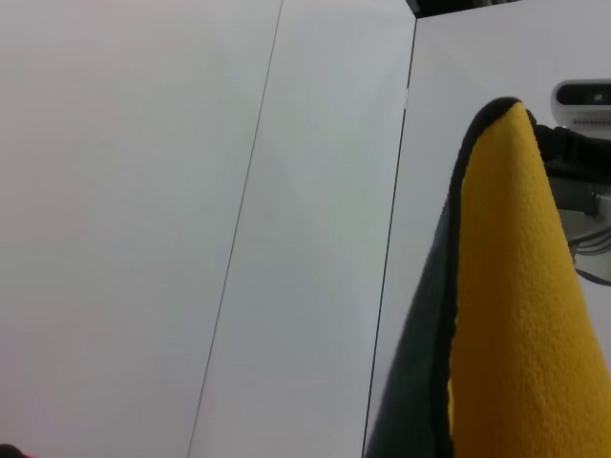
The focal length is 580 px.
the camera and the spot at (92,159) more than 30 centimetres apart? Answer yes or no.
Yes.
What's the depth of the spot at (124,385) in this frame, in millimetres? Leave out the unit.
509
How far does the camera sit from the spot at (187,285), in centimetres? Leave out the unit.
57
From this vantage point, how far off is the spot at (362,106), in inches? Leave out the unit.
34
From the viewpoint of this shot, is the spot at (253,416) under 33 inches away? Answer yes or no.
Yes.
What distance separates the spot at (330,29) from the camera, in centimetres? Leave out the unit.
78
